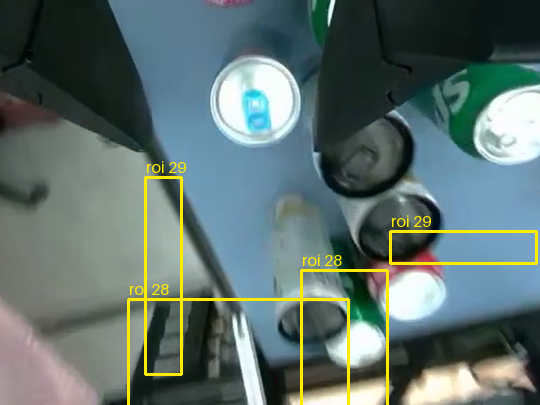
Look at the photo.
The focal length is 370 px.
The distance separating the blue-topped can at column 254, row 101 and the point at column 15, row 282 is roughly 1699 millimetres.
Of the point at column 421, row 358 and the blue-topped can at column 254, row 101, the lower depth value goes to the blue-topped can at column 254, row 101.
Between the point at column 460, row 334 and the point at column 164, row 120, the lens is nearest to the point at column 164, row 120.
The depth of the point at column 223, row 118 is 217 millimetres.
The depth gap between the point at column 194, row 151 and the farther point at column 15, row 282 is 1121 millimetres.
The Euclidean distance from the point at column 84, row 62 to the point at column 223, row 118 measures 146 millimetres.
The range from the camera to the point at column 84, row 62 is 73 millimetres.
